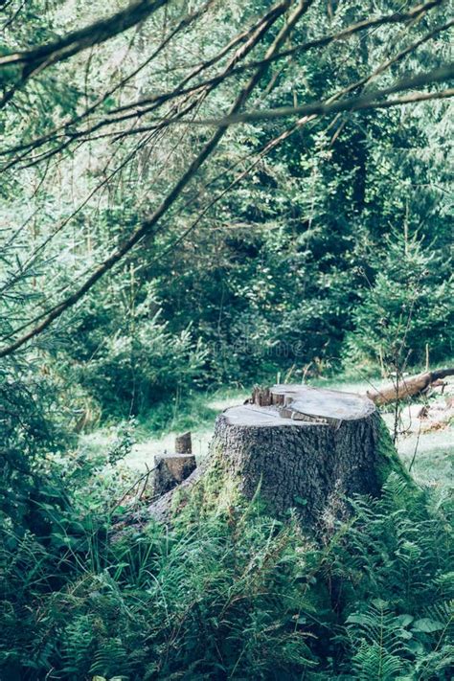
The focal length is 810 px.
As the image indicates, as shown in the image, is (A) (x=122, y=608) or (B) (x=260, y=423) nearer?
(A) (x=122, y=608)

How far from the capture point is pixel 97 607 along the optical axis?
3338mm

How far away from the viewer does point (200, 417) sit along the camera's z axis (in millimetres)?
10031

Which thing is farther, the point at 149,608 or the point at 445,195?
the point at 445,195

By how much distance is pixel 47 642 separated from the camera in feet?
10.7

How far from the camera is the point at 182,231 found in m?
12.3

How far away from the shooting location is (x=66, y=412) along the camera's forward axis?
5191mm

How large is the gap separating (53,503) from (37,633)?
0.87 metres

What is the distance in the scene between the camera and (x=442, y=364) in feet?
40.0

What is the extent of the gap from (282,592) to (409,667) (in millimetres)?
596

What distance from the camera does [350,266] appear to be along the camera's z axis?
14812 mm

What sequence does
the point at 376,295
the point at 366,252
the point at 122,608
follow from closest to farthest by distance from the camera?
1. the point at 122,608
2. the point at 376,295
3. the point at 366,252

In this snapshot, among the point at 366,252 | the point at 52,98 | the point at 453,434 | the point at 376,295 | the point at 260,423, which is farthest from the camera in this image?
the point at 366,252

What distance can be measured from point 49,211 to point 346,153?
8.00 meters

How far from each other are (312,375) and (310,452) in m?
8.94

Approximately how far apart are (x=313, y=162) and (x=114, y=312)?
19.9 ft

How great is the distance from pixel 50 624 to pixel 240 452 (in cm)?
128

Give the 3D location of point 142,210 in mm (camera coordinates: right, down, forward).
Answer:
(-1205, -1852, 11539)

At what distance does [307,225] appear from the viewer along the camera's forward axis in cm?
1502

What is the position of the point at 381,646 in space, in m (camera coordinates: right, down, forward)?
(0.61, 1.21, 3.22)

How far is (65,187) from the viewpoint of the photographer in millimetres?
10695

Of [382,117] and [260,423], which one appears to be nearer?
[260,423]

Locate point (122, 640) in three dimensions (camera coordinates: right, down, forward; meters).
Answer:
(-0.42, 1.19, 3.22)
